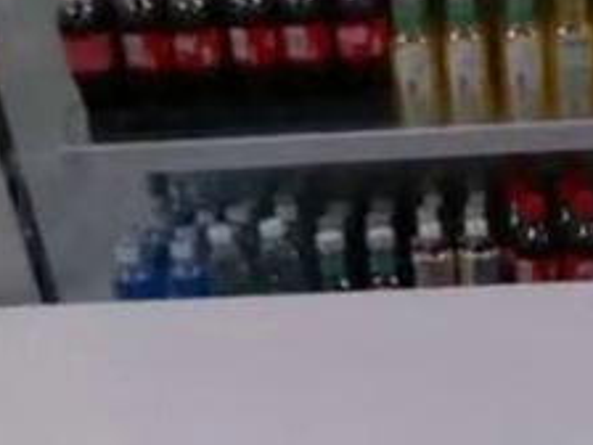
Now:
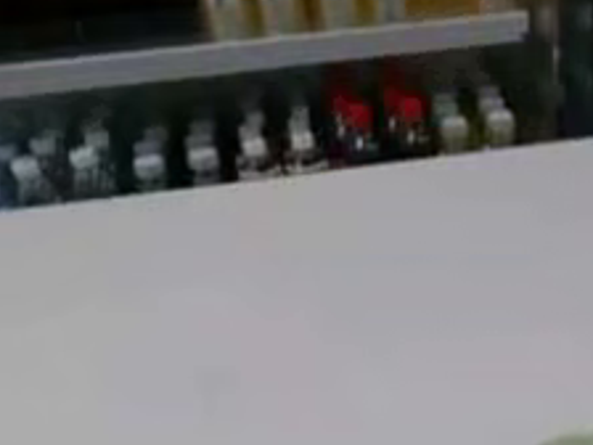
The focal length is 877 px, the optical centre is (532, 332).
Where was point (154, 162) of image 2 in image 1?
[335, 238]
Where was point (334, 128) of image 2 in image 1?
[508, 217]
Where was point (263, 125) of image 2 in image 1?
[440, 209]
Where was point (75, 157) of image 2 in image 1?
[264, 227]
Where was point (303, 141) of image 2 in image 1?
[476, 228]
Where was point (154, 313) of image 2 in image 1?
[308, 426]
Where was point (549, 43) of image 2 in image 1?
out of view
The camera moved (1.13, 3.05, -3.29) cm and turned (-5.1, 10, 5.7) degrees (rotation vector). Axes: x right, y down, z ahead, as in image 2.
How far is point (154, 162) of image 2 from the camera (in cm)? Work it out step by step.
Same point in image 1: (335, 238)
Lens distortion: small
Corrected for the turn = (335, 238) rotated by (5.1, -10, -5.7) degrees = (149, 180)
Parallax in y = 180 − 162 = 18 px
Pixels from centre = 180 − 332 = -152 px
Depth = (focal length × move down − pixels from centre × move ahead) ÷ parallax = (877 × 3.05 − (-152) × (-3.29)) ÷ 18 = (2674.85 − 500.08) ÷ 18 = 2174.77 ÷ 18 = 120.8 cm
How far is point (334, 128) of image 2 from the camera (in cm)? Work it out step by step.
Same point in image 1: (508, 217)
Lens distortion: small
Corrected for the turn = (508, 217) rotated by (5.1, -10, -5.7) degrees = (335, 144)
Parallax in y = 144 − 128 = 16 px
Pixels from centre = 144 − 332 = -188 px
Depth = (focal length × move down − pixels from centre × move ahead) ÷ parallax = (877 × 3.05 − (-188) × (-3.29)) ÷ 16 = (2674.85 − 618.52) ÷ 16 = 2056.33 ÷ 16 = 128.5 cm
